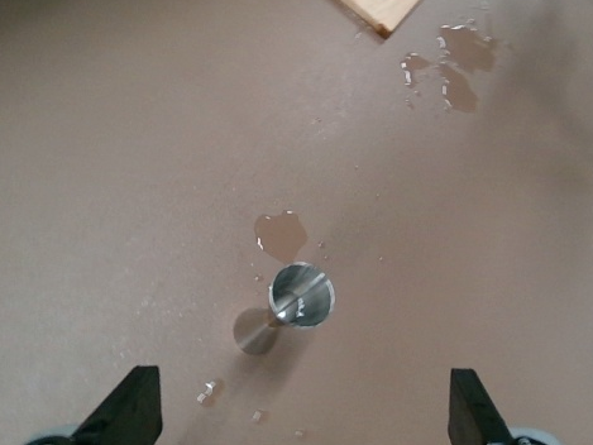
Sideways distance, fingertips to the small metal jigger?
2.6 inches to the left
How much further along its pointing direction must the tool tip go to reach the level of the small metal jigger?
approximately 10.6 inches
